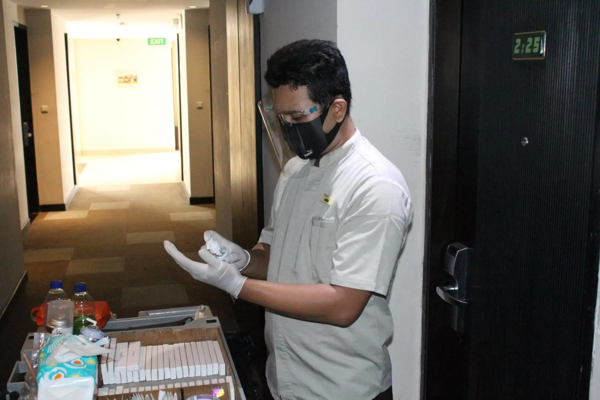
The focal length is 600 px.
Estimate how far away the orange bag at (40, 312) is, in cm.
201.0
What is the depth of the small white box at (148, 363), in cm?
156.5
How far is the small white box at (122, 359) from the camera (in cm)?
156.7
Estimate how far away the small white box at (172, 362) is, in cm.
156.0
